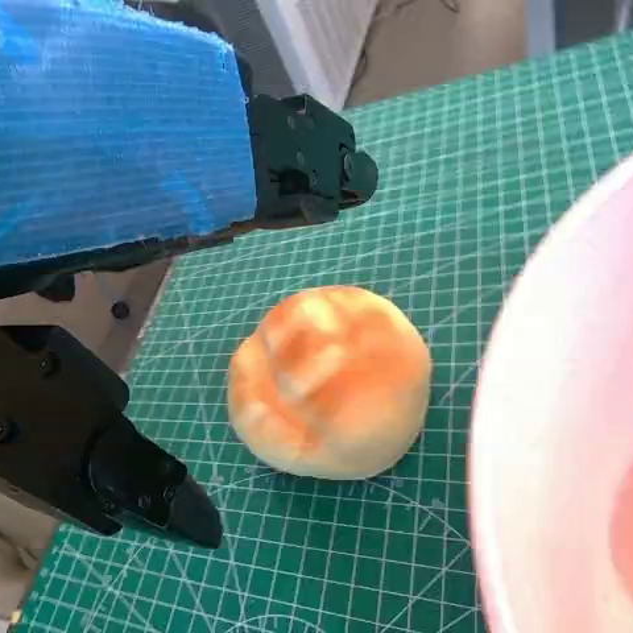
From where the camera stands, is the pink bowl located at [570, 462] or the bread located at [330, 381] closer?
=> The pink bowl.
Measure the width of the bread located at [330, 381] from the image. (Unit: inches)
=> Approximately 2.8 in.
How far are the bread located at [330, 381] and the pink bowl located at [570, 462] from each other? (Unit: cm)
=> Approximately 8.1 cm.
